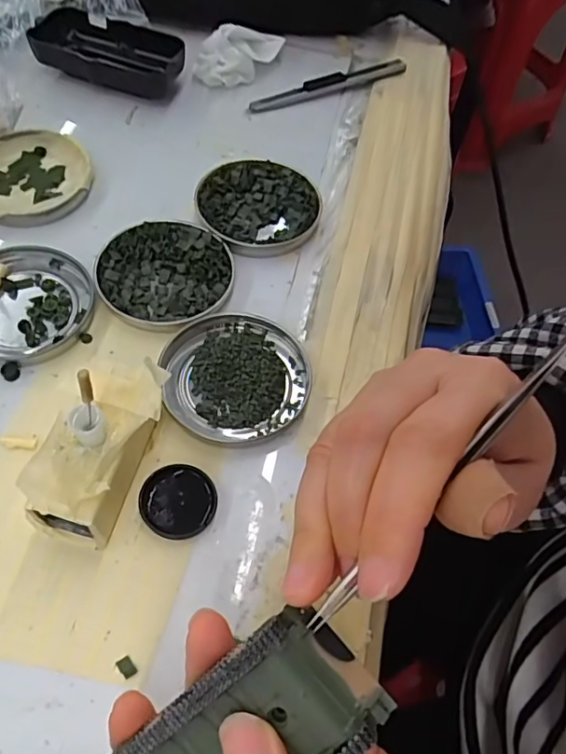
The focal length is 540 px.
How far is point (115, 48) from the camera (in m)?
0.390
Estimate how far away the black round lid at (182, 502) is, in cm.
25.9
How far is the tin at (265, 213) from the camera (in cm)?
34.7
